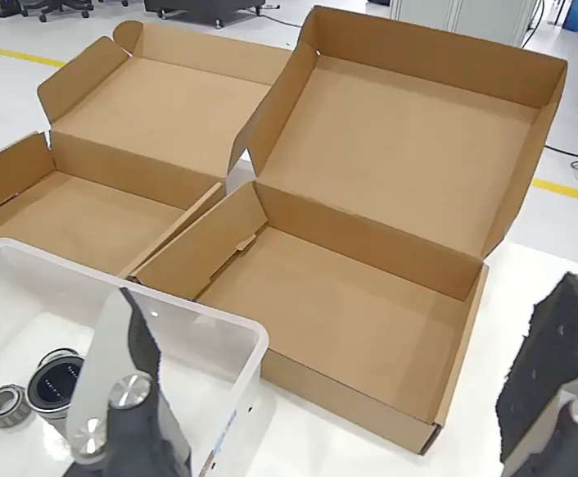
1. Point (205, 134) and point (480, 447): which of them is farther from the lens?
Point (205, 134), by depth.
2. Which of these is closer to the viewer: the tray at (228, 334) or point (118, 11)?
The tray at (228, 334) is closest.
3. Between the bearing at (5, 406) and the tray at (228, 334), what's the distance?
About 8.7in apart.
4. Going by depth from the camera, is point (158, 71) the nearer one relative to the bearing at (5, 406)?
No.
